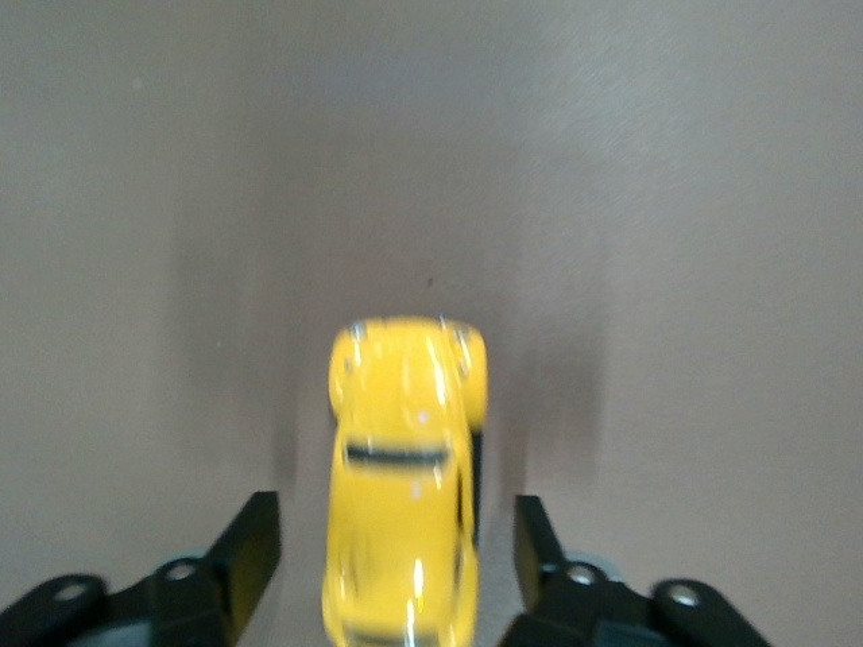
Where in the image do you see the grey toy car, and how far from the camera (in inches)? not in view
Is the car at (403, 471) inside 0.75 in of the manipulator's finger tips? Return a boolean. false
